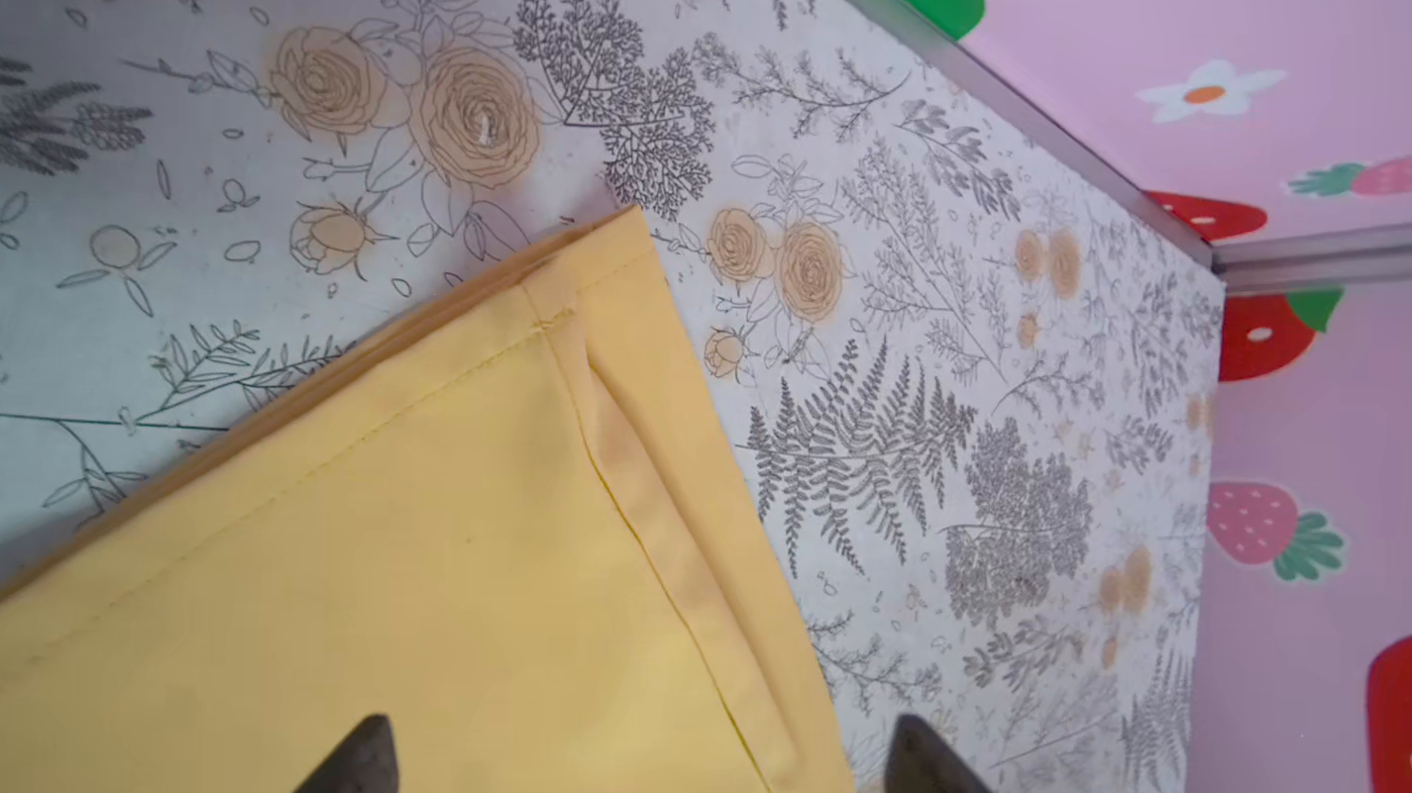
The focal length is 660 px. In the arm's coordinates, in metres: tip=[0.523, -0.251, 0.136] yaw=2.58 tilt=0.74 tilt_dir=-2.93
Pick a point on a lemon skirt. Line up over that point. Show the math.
Lemon skirt: pixel (465, 545)
Where the gripper would land: (418, 570)
Offset right in the picture ~ 0.013 m
Offset up in the picture ~ 0.005 m
Picture right, in the arm's axes = (cos(yaw), sin(yaw)) = (cos(2.58), sin(2.58)) = (-0.846, 0.533)
Picture up, in the arm's axes = (-sin(yaw), cos(yaw)) = (-0.533, -0.846)
Move = offset right * picture right + offset up * picture up = 0.013 * (-0.846, 0.533) + 0.005 * (-0.533, -0.846) = (-0.014, 0.003) m
Goal = tip + move = (0.523, -0.251) + (-0.014, 0.003) = (0.509, -0.248) m
Length of the move = sqrt((-0.014)**2 + 0.003**2) = 0.014 m
Already lined up (within 0.02 m)? 0.014 < 0.02, so yes
